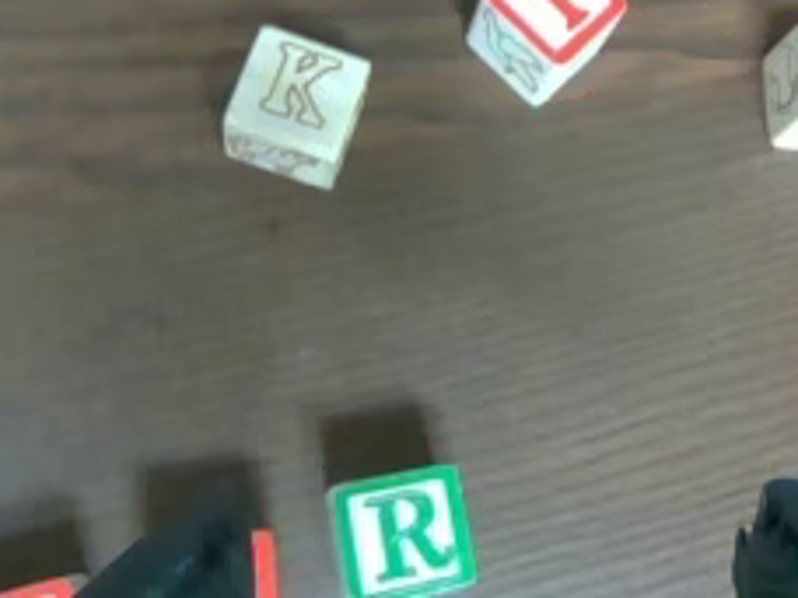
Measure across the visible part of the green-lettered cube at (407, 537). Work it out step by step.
Real size ≈ 2.9 cm
Edge pixels: (339, 551), (466, 525)
Size in the image = √((466 − 339)² + (551 − 525)²) = 130 px
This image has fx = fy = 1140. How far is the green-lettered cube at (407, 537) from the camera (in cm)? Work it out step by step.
Depth = focal length × real size / size in the image = 1140 × 2.9 / 130 = 25.4 cm
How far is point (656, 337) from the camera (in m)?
0.318
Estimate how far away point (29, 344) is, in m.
0.287
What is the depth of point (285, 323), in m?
0.300
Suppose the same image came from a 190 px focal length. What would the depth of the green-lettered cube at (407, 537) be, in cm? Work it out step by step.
Depth = focal length × real size / size in the image = 190 × 2.9 / 130 = 4.2 cm
